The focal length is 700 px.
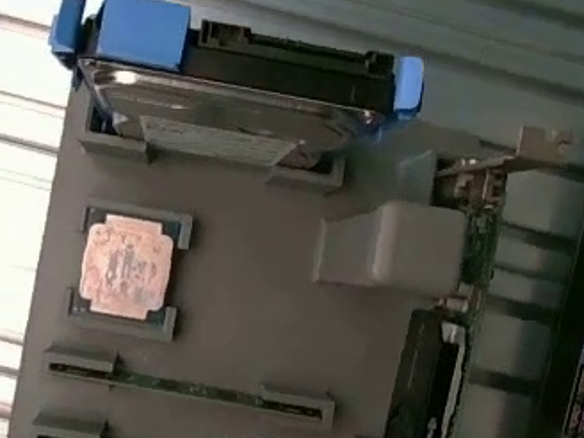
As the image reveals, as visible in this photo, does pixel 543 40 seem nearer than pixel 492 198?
No

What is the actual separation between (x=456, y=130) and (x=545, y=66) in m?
0.06

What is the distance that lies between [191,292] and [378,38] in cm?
16.9

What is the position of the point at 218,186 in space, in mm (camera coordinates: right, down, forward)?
(-39, -17, 362)

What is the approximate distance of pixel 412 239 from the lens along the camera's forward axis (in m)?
0.24

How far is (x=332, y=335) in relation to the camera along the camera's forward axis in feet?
1.20

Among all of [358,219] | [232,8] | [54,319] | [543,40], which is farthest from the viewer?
[543,40]

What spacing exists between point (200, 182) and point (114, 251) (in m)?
0.06

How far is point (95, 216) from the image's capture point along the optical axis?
0.34 m

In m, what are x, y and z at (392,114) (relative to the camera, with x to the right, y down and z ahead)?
(0.031, -0.033, 0.229)

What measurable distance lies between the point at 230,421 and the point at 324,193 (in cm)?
12.6

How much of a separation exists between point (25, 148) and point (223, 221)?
0.366ft

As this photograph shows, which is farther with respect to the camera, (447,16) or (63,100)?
(447,16)

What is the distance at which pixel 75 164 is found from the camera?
35.3cm

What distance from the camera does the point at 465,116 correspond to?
0.39m

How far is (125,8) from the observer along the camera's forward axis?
0.21 meters

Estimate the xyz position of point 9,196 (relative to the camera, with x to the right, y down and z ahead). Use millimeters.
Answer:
(-148, -12, 354)

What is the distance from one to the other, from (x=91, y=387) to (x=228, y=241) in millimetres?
103

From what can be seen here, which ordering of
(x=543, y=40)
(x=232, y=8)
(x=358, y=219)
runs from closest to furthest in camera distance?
1. (x=358, y=219)
2. (x=232, y=8)
3. (x=543, y=40)

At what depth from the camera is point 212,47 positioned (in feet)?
0.72

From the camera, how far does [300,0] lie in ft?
1.26

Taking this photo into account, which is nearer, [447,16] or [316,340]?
[316,340]

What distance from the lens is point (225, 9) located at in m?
0.38
